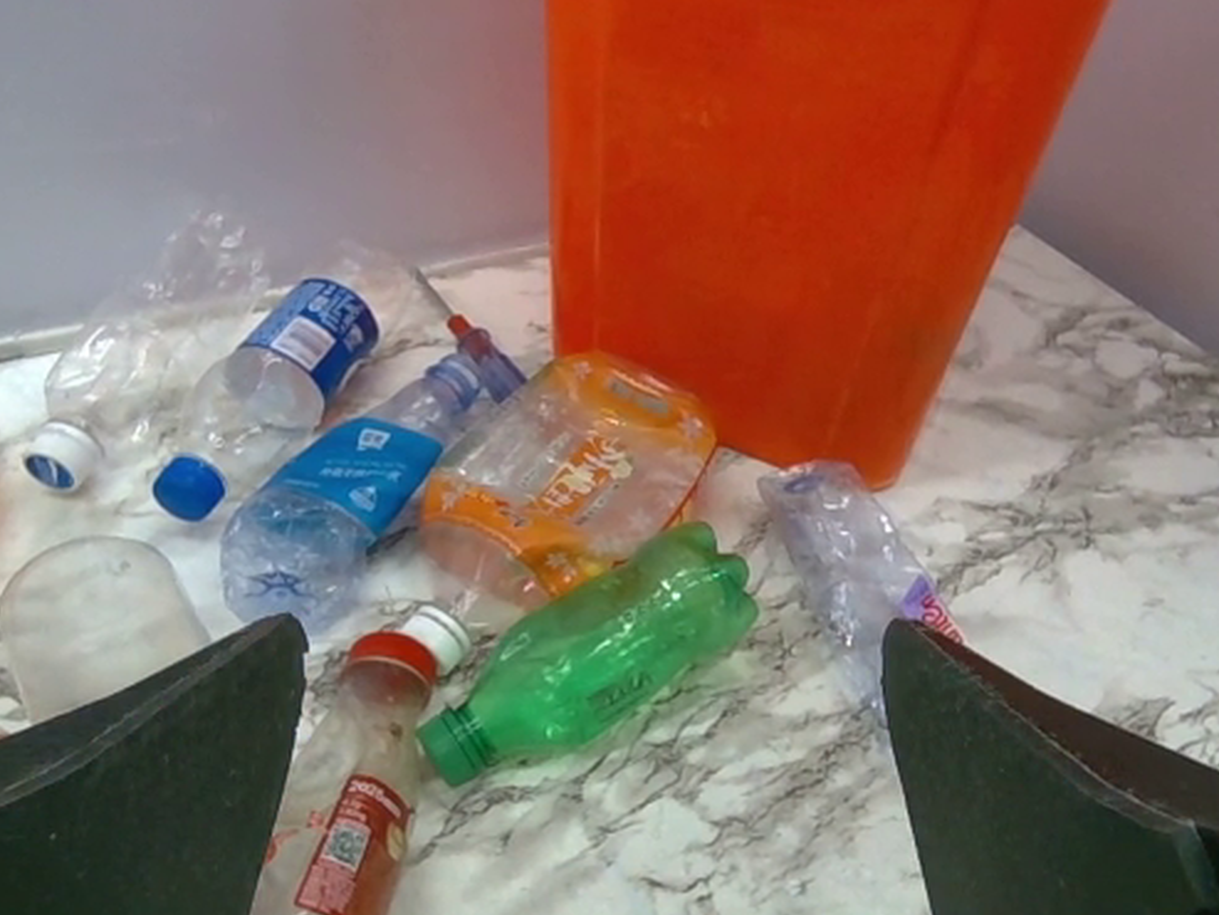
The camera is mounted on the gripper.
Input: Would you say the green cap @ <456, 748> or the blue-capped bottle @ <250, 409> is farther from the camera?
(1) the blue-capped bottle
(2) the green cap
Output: (1)
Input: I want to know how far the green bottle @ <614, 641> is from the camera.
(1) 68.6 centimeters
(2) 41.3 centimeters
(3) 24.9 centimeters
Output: (2)
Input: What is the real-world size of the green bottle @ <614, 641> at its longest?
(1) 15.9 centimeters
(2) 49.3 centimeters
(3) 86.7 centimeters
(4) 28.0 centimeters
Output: (1)
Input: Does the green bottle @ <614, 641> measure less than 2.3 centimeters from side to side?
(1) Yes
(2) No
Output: (2)
